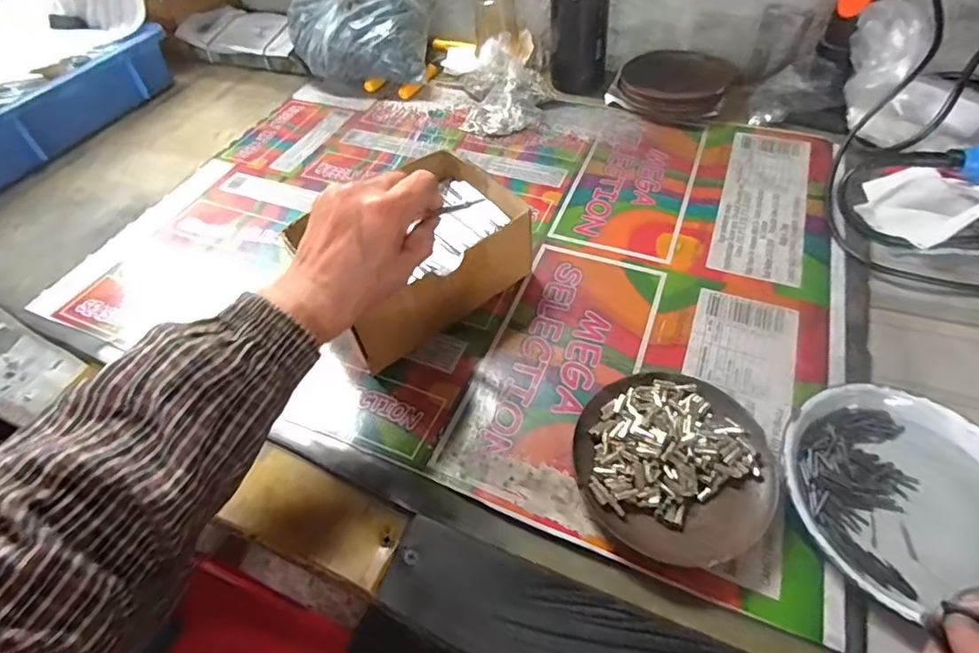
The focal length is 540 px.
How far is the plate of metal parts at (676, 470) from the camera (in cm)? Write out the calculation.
Edges: (573, 467), (779, 467)
Actual span ≈ 12.5 cm
Span in the image = 779 − 573 = 206 px
Distance from the camera = focal length × actual span ÷ span in the image = 540 × 12.5 ÷ 206 = 32.8 cm
